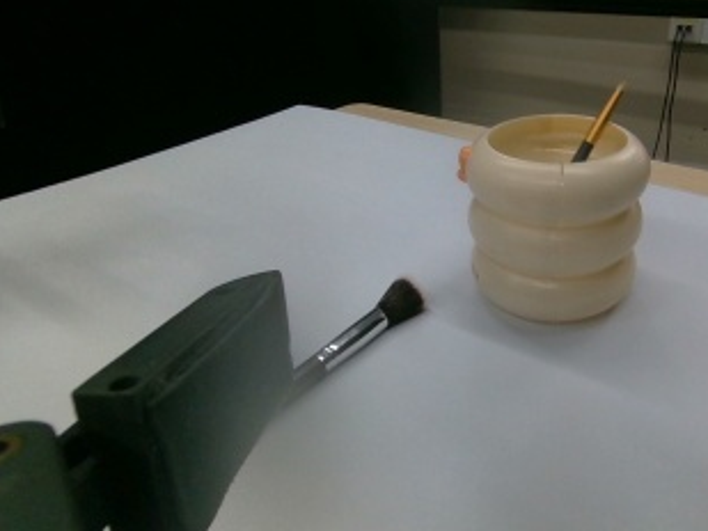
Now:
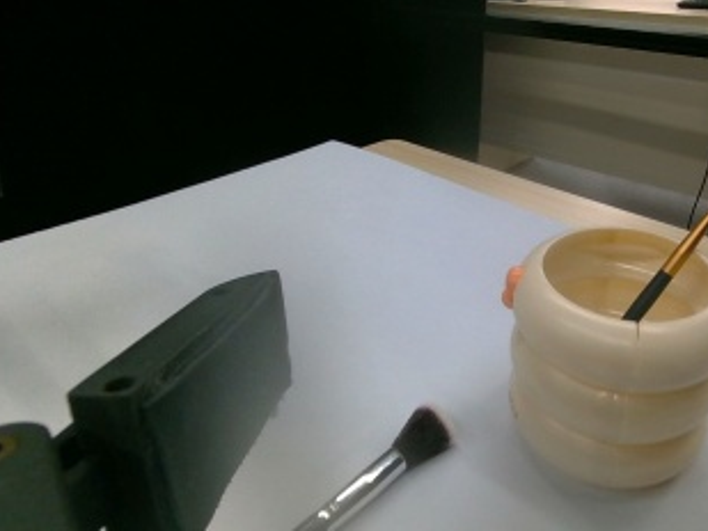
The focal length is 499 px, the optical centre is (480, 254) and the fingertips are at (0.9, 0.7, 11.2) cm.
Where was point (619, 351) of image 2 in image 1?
[549, 188]
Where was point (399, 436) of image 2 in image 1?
[382, 299]
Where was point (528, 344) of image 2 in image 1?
[481, 205]
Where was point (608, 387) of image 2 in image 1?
[544, 224]
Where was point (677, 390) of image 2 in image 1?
[601, 221]
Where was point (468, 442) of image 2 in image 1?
[440, 306]
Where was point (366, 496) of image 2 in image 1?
[356, 343]
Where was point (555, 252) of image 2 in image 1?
[499, 134]
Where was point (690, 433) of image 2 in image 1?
[620, 264]
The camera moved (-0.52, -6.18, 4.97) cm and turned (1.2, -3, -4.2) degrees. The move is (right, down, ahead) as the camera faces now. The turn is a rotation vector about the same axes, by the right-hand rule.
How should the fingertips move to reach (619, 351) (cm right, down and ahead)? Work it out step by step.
Match in image 1: (549, 188)
Lens distortion: small
With the camera's turn undone = (549, 188) rotated by (-1.2, 3, 4.2) degrees = (580, 204)
Disparity in y = 204 − 351 = -147 px
Pixels from centre = 204 − 254 = -50 px
Depth = (focal length × move down − pixels from centre × move ahead) ÷ disparity = (499 × (-6.18) − (-50) × 4.97) ÷ (-147) = (-3083.82 − (-248.5)) ÷ (-147) = -2835.32 ÷ (-147) = 19.3 cm
Right of the camera = (x − centre x) × depth ÷ focal length = (619 − 480) × 19.3 ÷ 499 = 5.4 cm
Down from the camera = (y − centre y) × depth ÷ focal length = (351 − 254) × 19.3 ÷ 499 = 3.8 cm
Offset = (right, down, depth) − fingertips = (5.4, 3.8, 19.3) − (0.9, 0.7, 11.2) = (4.5, 3.1, 8.1) cm
Between the fingers? no
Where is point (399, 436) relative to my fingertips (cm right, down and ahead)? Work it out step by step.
Match in image 1: (382, 299)
Lens distortion: small
With the camera's turn undone = (382, 299) rotated by (-1.2, 3, 4.2) degrees = (405, 303)
Disparity in y = 303 − 436 = -133 px
Pixels from centre = 303 − 254 = 49 px
Depth = (focal length × move down − pixels from centre × move ahead) ÷ disparity = (499 × (-6.18) − 49 × 4.97) ÷ (-133) = (-3083.82 − 243.53) ÷ (-133) = -3327.35 ÷ (-133) = 25.0 cm
Right of the camera = (x − centre x) × depth ÷ focal length = (399 − 480) × 25.0 ÷ 499 = -4.1 cm
Down from the camera = (y − centre y) × depth ÷ focal length = (436 − 254) × 25.0 ÷ 499 = 9.1 cm
Offset = (right, down, depth) − fingertips = (-4.1, 9.1, 25.0) − (0.9, 0.7, 11.2) = (-5.0, 8.4, 13.8) cm
Between the fingers? no
